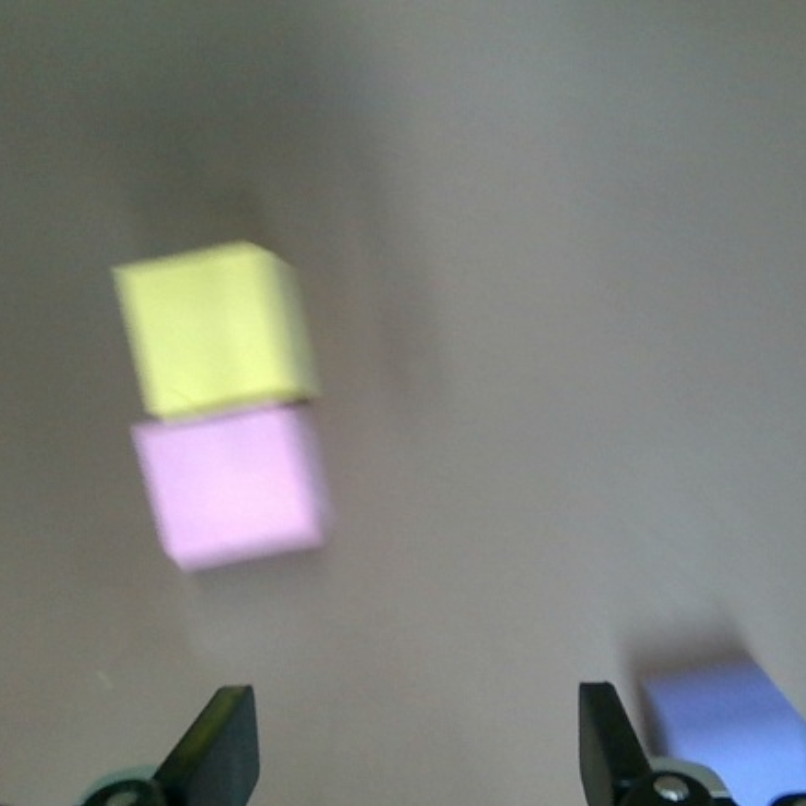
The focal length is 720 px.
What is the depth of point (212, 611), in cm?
38.1
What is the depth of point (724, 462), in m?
0.362
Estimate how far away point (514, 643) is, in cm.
37.7
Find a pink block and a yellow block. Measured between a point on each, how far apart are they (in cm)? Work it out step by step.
Pink block: at (232, 479), depth ~ 31.2 cm
Yellow block: at (212, 313), depth ~ 30.8 cm
Difference in the image plane ~ 7.2 cm
Depth difference = 31.2 - 30.8 = 0.4 cm
Total distance = sqrt(difference in the image plane**2 + depth difference**2) = sqrt(7.2**2 + 0.4**2) = 7.2 cm
